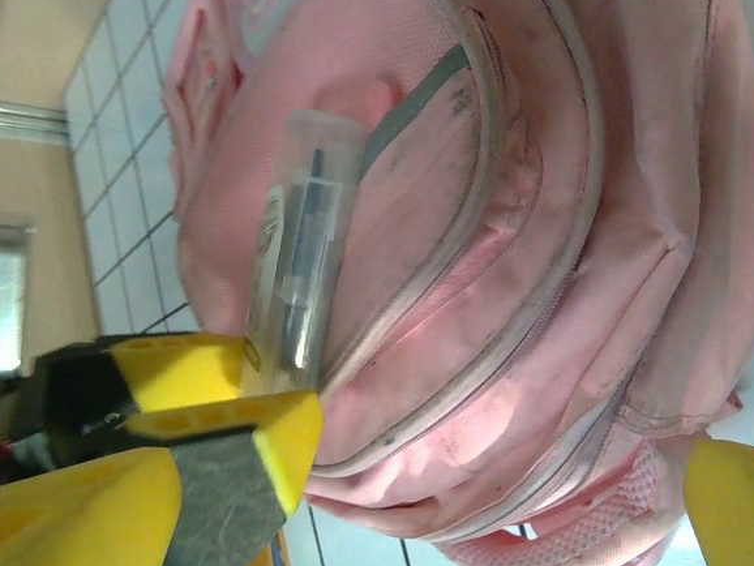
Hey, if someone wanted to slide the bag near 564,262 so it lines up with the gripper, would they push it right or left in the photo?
left

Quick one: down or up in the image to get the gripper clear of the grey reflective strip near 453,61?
down

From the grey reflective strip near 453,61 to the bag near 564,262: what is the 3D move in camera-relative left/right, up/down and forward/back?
1.4 inches to the right, 2.5 inches down, 0.1 inches forward

